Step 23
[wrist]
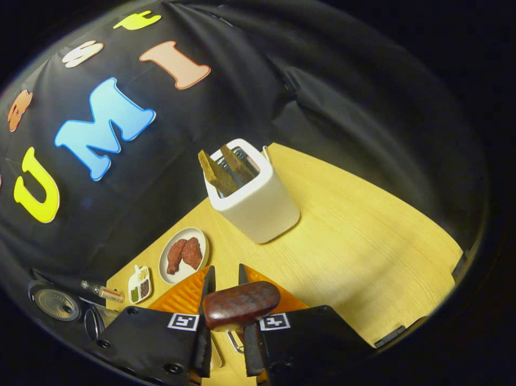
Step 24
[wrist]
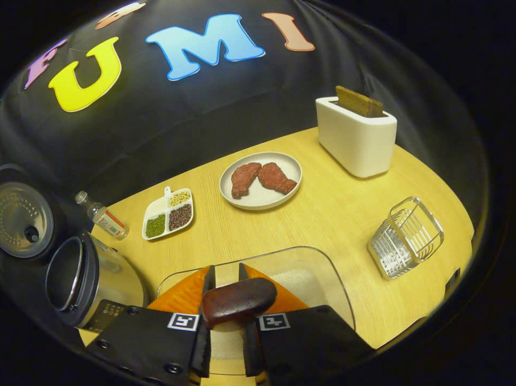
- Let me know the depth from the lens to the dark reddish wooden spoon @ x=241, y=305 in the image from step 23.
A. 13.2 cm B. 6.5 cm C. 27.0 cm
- B
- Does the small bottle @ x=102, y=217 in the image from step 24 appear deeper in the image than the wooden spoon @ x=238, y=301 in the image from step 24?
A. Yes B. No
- A
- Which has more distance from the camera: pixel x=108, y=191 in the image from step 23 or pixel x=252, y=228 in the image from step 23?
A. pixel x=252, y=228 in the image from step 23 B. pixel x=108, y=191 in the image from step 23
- B
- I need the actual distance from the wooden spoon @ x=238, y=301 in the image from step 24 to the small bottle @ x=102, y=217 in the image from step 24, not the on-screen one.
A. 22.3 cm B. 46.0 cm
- B
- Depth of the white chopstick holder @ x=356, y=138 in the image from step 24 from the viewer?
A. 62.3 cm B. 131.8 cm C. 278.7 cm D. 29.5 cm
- D
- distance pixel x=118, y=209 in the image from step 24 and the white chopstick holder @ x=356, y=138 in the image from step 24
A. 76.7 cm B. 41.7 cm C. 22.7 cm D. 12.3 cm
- A
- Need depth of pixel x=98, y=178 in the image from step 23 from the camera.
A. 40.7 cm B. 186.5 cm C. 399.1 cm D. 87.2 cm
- A
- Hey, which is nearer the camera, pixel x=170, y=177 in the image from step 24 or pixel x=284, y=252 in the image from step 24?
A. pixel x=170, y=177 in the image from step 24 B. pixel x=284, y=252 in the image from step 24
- B
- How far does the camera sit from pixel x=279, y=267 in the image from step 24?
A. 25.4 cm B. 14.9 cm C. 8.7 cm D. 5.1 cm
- A
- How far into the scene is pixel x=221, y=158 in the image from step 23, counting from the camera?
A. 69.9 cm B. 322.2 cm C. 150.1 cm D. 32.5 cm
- D
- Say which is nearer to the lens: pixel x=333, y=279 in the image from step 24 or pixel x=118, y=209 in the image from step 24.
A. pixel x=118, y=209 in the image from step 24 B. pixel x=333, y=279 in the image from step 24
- B
